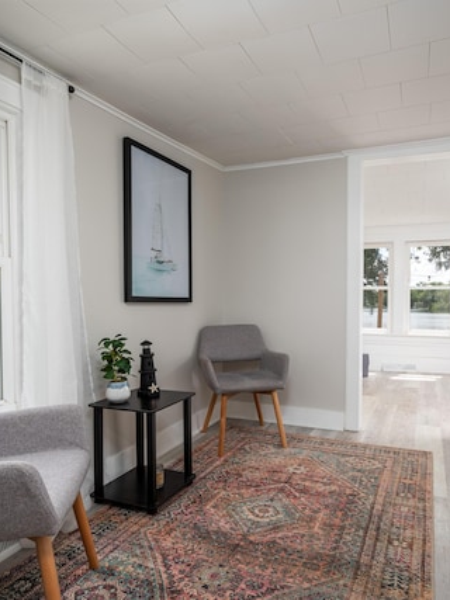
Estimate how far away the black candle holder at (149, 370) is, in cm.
247.3
